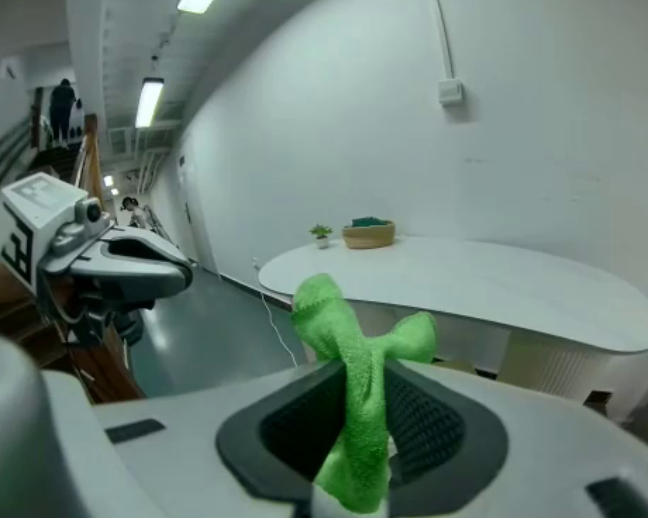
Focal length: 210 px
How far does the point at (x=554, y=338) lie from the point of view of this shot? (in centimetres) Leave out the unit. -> 21.6
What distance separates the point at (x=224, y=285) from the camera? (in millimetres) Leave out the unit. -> 2726
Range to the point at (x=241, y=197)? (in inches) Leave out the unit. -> 74.1
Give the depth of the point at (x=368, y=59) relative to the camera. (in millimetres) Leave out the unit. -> 748
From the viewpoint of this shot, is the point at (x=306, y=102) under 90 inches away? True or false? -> true
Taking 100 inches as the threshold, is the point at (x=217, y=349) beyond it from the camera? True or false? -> false
